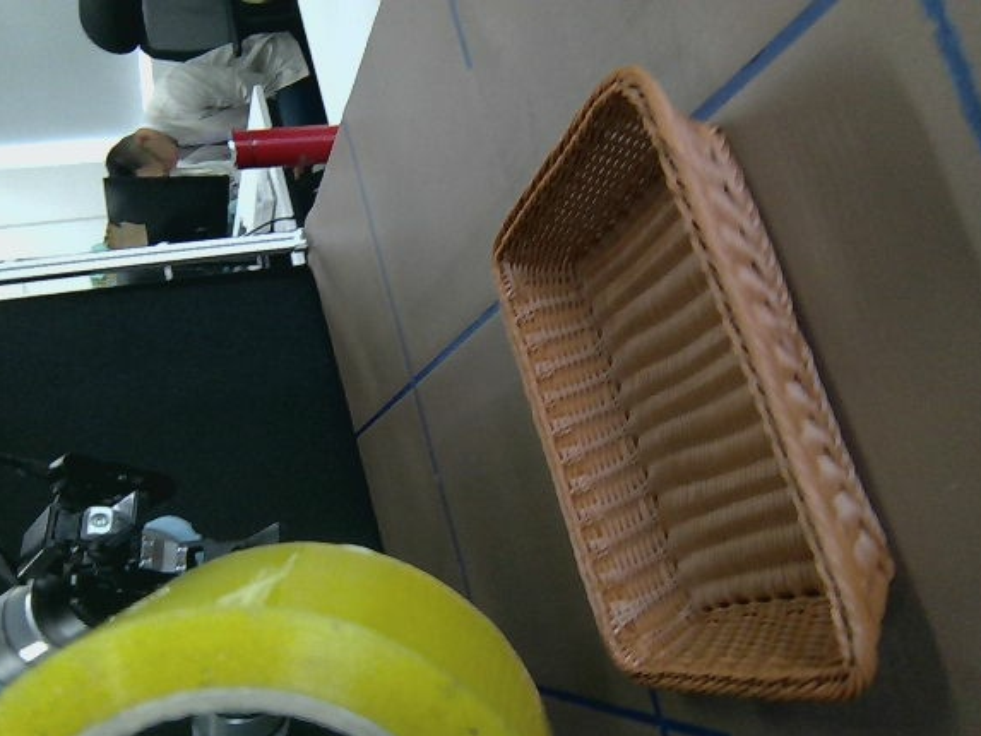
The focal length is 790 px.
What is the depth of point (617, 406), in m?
0.595
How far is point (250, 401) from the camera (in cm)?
141.2
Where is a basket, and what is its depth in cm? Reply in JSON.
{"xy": [735, 563], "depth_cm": 50.6}
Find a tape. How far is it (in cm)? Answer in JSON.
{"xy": [339, 637], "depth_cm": 9.5}
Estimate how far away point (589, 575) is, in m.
0.577
